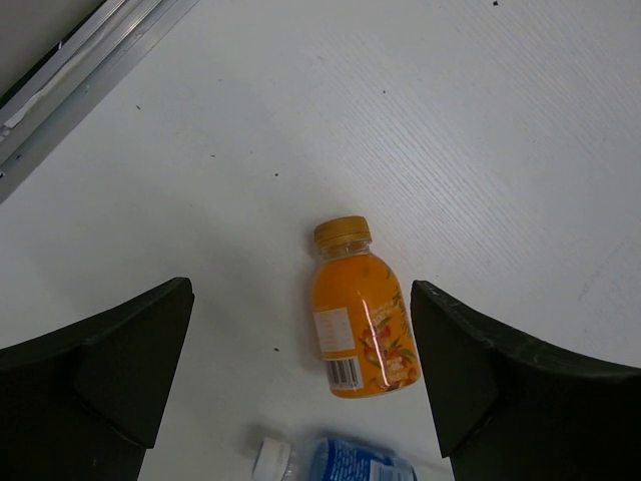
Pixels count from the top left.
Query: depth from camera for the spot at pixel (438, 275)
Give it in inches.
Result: Around 12.2 inches
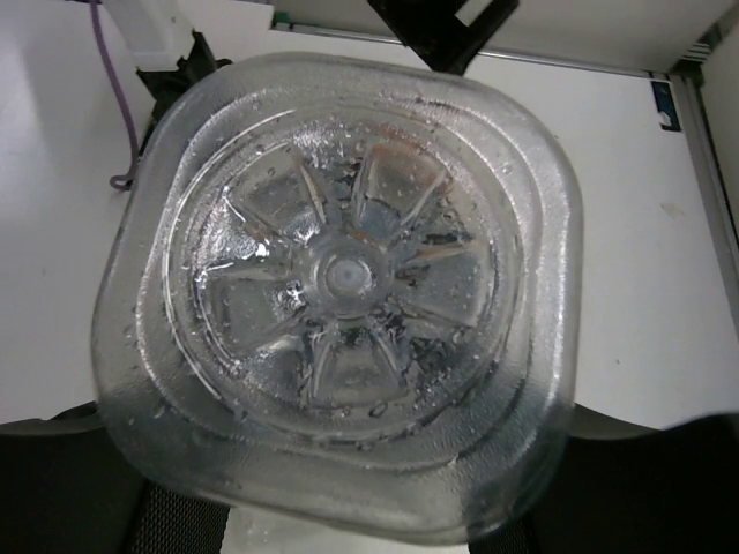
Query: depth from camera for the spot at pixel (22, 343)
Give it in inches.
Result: Around 20.0 inches
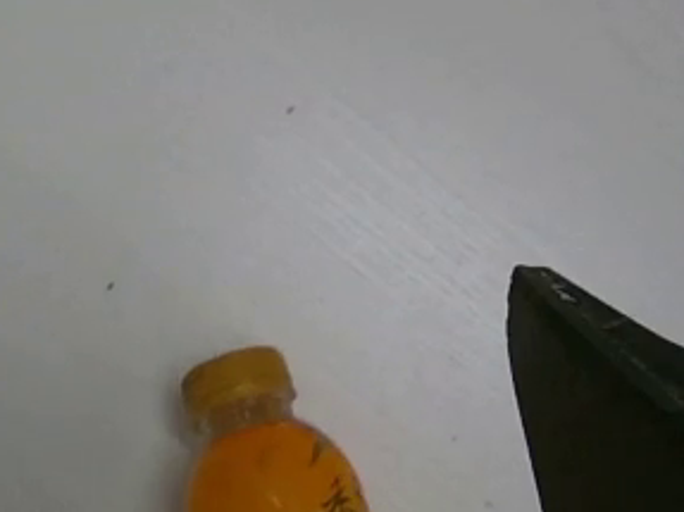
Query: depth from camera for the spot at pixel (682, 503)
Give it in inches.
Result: Around 3.5 inches
